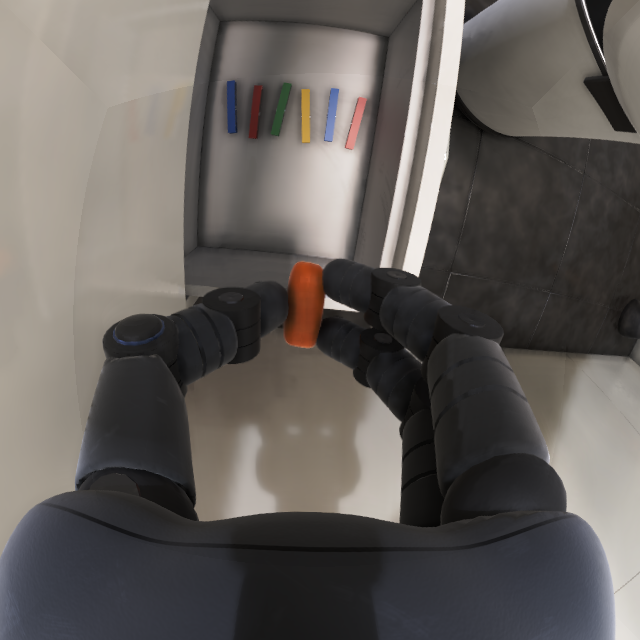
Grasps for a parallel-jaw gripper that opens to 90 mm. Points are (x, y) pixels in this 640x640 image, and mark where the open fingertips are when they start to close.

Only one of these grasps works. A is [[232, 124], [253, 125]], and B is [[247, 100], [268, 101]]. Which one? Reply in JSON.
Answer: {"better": "B", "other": "finger_hits_object"}

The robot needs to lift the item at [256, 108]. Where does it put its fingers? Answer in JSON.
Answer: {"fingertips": [[243, 111], [269, 112]]}

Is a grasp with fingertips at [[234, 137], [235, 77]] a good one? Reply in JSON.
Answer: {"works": true}

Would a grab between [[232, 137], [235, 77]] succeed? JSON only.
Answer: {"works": true}

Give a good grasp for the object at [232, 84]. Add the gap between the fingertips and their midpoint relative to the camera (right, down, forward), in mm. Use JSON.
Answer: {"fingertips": [[221, 108], [245, 105]], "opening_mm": 33, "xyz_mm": [-112, -273, 329]}

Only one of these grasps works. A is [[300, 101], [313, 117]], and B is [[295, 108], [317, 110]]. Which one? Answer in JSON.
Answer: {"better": "B", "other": "too_narrow"}

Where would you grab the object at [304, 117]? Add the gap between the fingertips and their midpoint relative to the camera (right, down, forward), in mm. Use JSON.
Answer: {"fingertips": [[293, 116], [319, 116]], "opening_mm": 34, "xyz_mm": [-17, -259, 341]}

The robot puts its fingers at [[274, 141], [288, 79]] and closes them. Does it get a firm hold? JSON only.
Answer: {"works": true}

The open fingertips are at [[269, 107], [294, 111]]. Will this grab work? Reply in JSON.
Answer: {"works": true}

